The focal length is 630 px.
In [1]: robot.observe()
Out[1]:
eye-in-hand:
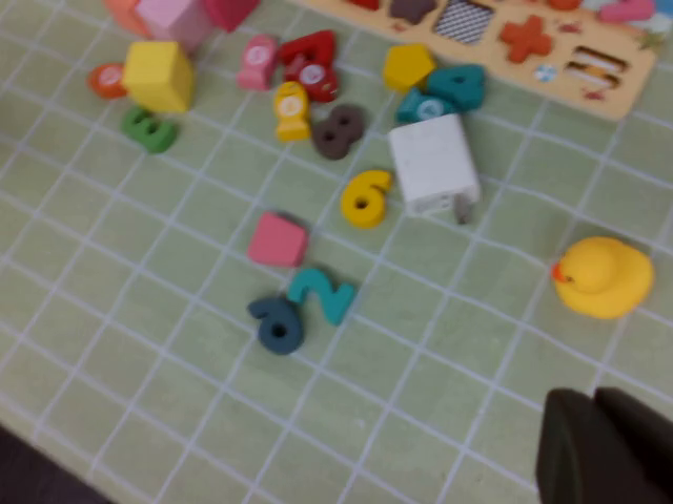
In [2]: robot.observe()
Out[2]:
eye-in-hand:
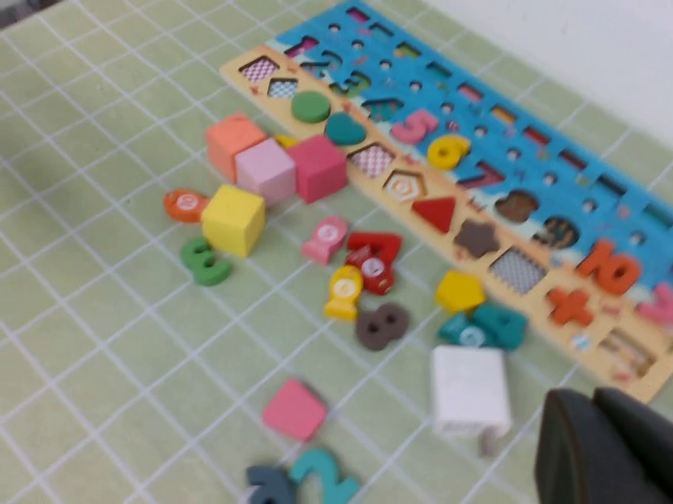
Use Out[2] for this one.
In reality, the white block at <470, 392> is 5 cm wide.
